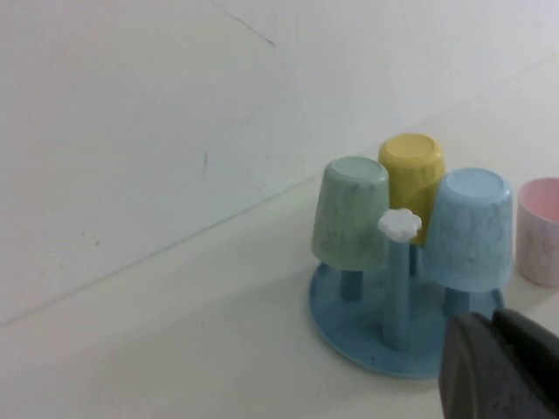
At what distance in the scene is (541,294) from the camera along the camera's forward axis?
535 mm

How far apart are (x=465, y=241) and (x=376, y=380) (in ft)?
0.48

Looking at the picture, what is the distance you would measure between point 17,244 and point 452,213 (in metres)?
0.42

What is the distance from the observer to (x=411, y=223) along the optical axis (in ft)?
1.37

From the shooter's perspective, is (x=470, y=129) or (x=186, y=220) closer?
(x=186, y=220)

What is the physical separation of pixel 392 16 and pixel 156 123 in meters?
0.36

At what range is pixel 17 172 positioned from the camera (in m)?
0.51

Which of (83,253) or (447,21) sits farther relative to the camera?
(447,21)

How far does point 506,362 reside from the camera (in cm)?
8.7

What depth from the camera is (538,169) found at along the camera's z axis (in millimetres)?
720

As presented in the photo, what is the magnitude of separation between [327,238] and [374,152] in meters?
0.35

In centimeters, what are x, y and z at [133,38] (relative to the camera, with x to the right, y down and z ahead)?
(-14.0, -17.5, 52.1)

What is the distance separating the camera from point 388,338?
49.5 cm

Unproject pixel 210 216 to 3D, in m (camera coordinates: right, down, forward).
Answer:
(-0.084, -0.001, 0.676)

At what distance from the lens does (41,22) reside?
1.524 ft

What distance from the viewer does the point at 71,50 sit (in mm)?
489

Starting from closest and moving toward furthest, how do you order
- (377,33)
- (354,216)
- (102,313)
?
(354,216) → (102,313) → (377,33)

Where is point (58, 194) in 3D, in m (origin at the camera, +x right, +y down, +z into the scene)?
(-0.223, -0.023, 0.542)

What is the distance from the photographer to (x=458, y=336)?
0.330 ft

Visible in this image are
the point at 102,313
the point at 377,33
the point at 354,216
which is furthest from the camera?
the point at 377,33

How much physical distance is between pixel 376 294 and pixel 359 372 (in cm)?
9.7

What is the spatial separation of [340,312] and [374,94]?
0.36 metres
